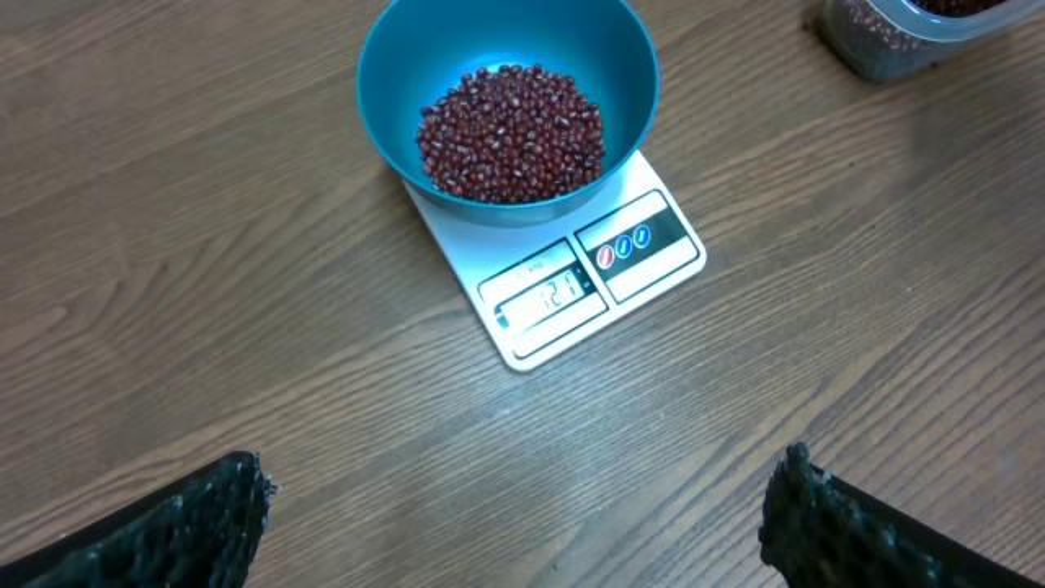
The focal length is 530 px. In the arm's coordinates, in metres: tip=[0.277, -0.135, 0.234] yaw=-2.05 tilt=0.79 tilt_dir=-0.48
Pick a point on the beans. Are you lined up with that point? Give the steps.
Beans: pixel (510, 134)
Going straight down, the gripper lands at: (520, 481)
Error right in the picture ≈ -0.009 m
Error up in the picture ≈ 0.207 m
Picture right, in the arm's axes = (cos(yaw), sin(yaw)) = (cos(-2.05), sin(-2.05)) = (-0.461, -0.887)
Picture up, in the arm's axes = (-sin(yaw), cos(yaw)) = (0.887, -0.461)
Move = error right * picture right + error up * picture up = -0.009 * (-0.461, -0.887) + 0.207 * (0.887, -0.461) = (0.188, -0.087) m
Target = tip + move = (0.277, -0.135) + (0.188, -0.087) = (0.465, -0.222) m
Distance to move = sqrt(0.188^2 + (-0.087)^2) = 0.207 m
Lined up (within 0.02 m)? 0.207 >= 0.02, so no
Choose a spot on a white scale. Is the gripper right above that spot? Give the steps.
White scale: pixel (596, 270)
Going straight down, the gripper lands at: (520, 481)
Error right in the picture ≈ 0.048 m
Error up in the picture ≈ 0.132 m
Picture right, in the arm's axes = (cos(yaw), sin(yaw)) = (cos(-2.05), sin(-2.05)) = (-0.461, -0.887)
Picture up, in the arm's axes = (-sin(yaw), cos(yaw)) = (0.887, -0.461)
Move = error right * picture right + error up * picture up = 0.048 * (-0.461, -0.887) + 0.132 * (0.887, -0.461) = (0.095, -0.103) m
Target = tip + move = (0.277, -0.135) + (0.095, -0.103) = (0.372, -0.238) m
Distance to move = sqrt(0.095^2 + (-0.103)^2) = 0.140 m
Lined up (within 0.02 m)? 0.140 >= 0.02, so no
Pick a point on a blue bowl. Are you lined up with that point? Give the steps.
Blue bowl: pixel (629, 82)
Going straight down, the gripper lands at: (520, 481)
Error right in the picture ≈ 0.065 m
Error up in the picture ≈ 0.233 m
Picture right, in the arm's axes = (cos(yaw), sin(yaw)) = (cos(-2.05), sin(-2.05)) = (-0.461, -0.887)
Picture up, in the arm's axes = (-sin(yaw), cos(yaw)) = (0.887, -0.461)
Move = error right * picture right + error up * picture up = 0.065 * (-0.461, -0.887) + 0.233 * (0.887, -0.461) = (0.177, -0.165) m
Target = tip + move = (0.277, -0.135) + (0.177, -0.165) = (0.454, -0.300) m
Distance to move = sqrt(0.177^2 + (-0.165)^2) = 0.242 m
Lined up (within 0.02 m)? 0.242 >= 0.02, so no
